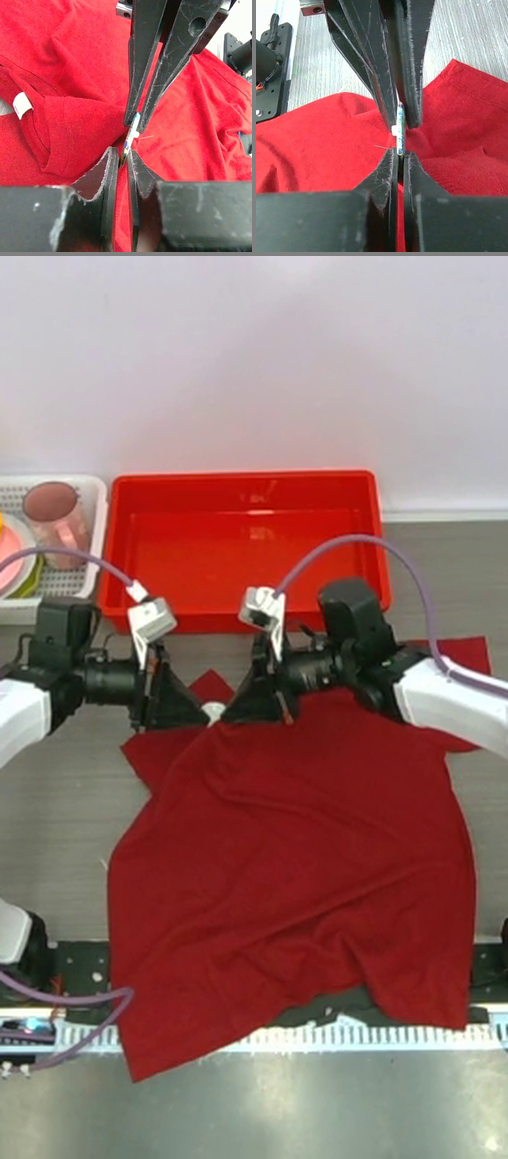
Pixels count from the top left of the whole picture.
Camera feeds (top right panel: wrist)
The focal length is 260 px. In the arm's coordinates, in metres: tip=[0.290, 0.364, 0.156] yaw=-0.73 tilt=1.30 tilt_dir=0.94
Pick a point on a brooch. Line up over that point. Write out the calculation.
Brooch: pixel (400, 133)
Where the gripper would land: (402, 156)
Error right in the image ≈ 0.004 m
Error up in the image ≈ 0.009 m
Image right, in the arm's axes = (cos(yaw), sin(yaw)) = (cos(-0.73), sin(-0.73)) = (0.745, -0.667)
Image up, in the arm's axes = (-sin(yaw), cos(yaw)) = (0.667, 0.745)
Move = error right × image right + error up × image up = 0.004 × (0.745, -0.667) + 0.009 × (0.667, 0.745) = (0.009, 0.004) m
Target = tip + move = (0.290, 0.364) + (0.009, 0.004) = (0.299, 0.368) m
Length of the move = √(0.009² + 0.004²) = 0.010 m
Lined up to begin with (within 0.02 m)? 0.010 < 0.02, so yes
